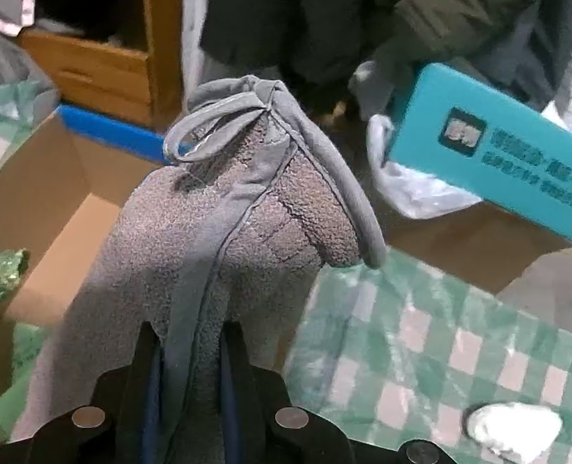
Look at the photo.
### Camera-to-spot at (321, 348) range, in inches? Digits only.
12.7

### Which of the grey fleece pouch at (201, 252) and the spot at (65, 462) is at the greater distance from the camera?
grey fleece pouch at (201, 252)

### What depth would a depth sensor at the camera report for the spot at (221, 181), in inches? Digits only.
4.7

### At what distance from the camera does the spot at (35, 296) appear, in inches? Digits only.
12.3

### Which of the spot at (320, 10) or the spot at (116, 1) is the shorter distance from the camera?
spot at (320, 10)

### What is the depth value of the spot at (41, 164), in inches? Digits only.
11.5

### how far between the grey fleece pouch at (201, 252) and the spot at (320, 10)
Give it in inches. Digits only.
19.2

